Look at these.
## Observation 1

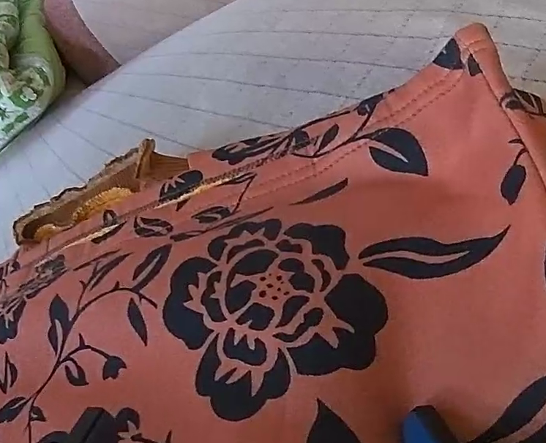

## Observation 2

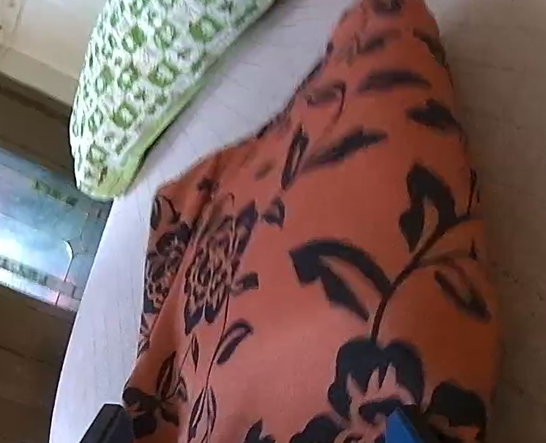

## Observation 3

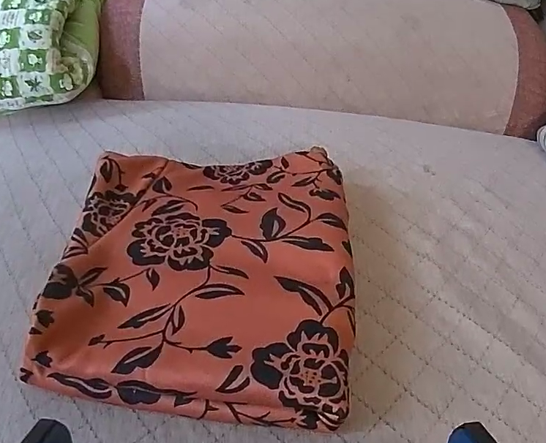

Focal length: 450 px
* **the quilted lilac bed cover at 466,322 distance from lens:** 36.4 cm
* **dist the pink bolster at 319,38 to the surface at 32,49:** 43.8 cm
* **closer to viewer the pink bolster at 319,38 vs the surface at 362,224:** the surface at 362,224
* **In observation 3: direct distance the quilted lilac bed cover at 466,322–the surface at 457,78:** 48.8 cm
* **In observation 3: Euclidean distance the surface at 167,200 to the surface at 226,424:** 20.2 cm
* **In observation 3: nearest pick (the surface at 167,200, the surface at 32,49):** the surface at 167,200
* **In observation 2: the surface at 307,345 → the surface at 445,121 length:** 10.4 cm
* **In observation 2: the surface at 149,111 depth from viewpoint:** 64.3 cm
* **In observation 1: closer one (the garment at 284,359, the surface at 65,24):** the garment at 284,359
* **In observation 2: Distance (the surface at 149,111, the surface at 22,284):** 66.3 cm
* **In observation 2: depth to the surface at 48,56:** 114.4 cm
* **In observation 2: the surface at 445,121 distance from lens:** 16.9 cm
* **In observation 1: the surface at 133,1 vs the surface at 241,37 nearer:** the surface at 241,37
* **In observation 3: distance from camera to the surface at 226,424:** 28.0 cm
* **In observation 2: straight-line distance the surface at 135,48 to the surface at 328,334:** 58.0 cm
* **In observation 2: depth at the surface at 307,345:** 16.0 cm
